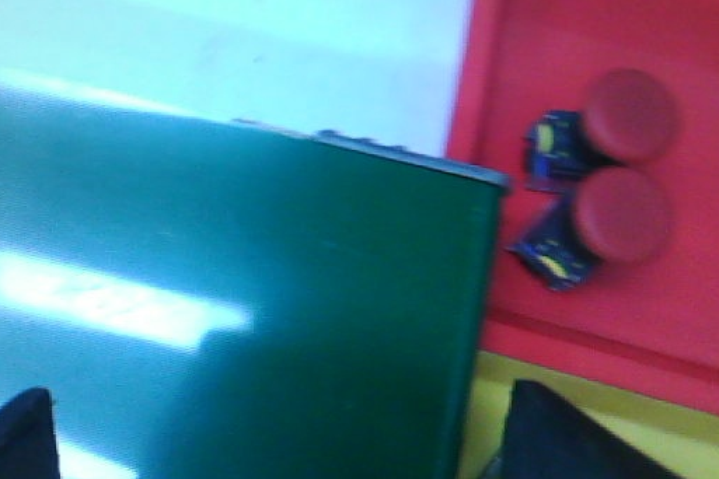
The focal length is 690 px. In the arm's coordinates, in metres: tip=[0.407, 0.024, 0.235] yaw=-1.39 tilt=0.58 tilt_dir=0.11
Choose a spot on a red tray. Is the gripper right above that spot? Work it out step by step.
Red tray: at (575, 6)
Going straight down, the gripper lands at: (278, 420)
Gap right in the picture ≈ 0.161 m
Gap up in the picture ≈ 0.205 m
Picture right, in the arm's axes = (cos(yaw), sin(yaw)) = (cos(-1.39), sin(-1.39)) = (0.180, -0.984)
Picture up, in the arm's axes = (-sin(yaw), cos(yaw)) = (0.984, 0.180)
Move = gap right × picture right + gap up × picture up = 0.161 × (0.180, -0.984) + 0.205 × (0.984, 0.180) = (0.231, -0.122) m
New position = tip + move = (0.407, 0.024) + (0.231, -0.122) = (0.638, -0.098) m
Distance to move = √(0.231² + (-0.122)²) = 0.261 m
Lined up (within 0.02 m)? 0.261 ≥ 0.02, so no
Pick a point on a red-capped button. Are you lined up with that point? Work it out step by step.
Red-capped button: at (622, 210)
Going straight down, the gripper lands at: (278, 420)
Gap right in the picture ≈ 0.134 m
Gap up in the picture ≈ 0.076 m
Picture right, in the arm's axes = (cos(yaw), sin(yaw)) = (cos(-1.39), sin(-1.39)) = (0.180, -0.984)
Picture up, in the arm's axes = (-sin(yaw), cos(yaw)) = (0.984, 0.180)
Move = gap right × picture right + gap up × picture up = 0.134 × (0.180, -0.984) + 0.076 × (0.984, 0.180) = (0.099, -0.118) m
New position = tip + move = (0.407, 0.024) + (0.099, -0.118) = (0.506, -0.094) m
Distance to move = √(0.099² + (-0.118)²) = 0.154 m
Lined up (within 0.02 m)? 0.154 ≥ 0.02, so no
